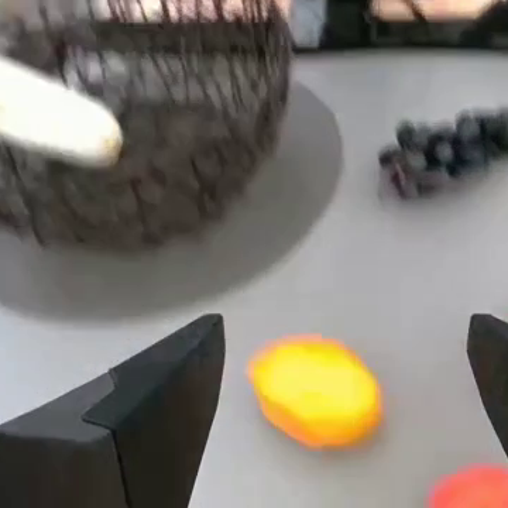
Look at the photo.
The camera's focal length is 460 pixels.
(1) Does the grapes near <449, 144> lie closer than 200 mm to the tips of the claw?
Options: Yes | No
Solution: No
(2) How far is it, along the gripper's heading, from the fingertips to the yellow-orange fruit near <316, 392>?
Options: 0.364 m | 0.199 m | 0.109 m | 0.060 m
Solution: 0.109 m
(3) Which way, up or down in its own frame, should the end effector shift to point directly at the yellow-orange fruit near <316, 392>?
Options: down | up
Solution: down
